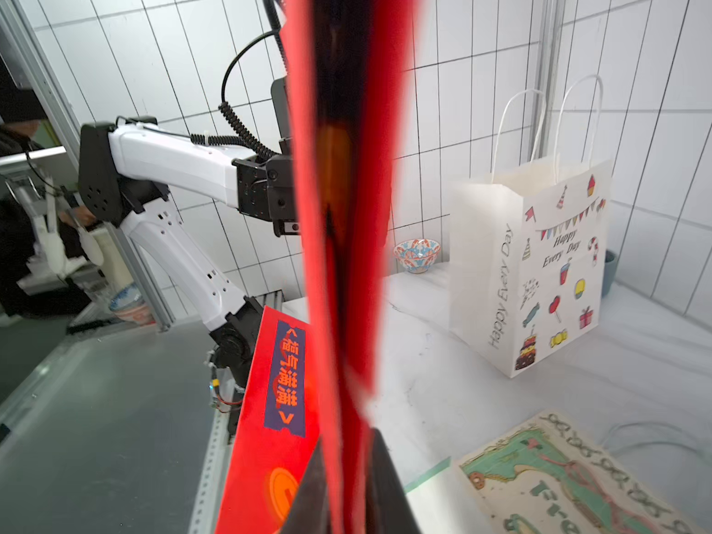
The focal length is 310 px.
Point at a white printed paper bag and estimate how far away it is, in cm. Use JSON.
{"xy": [537, 274], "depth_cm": 42.7}
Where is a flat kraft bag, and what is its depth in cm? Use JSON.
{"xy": [576, 488], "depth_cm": 33.8}
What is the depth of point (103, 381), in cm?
64.1
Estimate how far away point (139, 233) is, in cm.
43.1
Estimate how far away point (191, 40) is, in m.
0.568
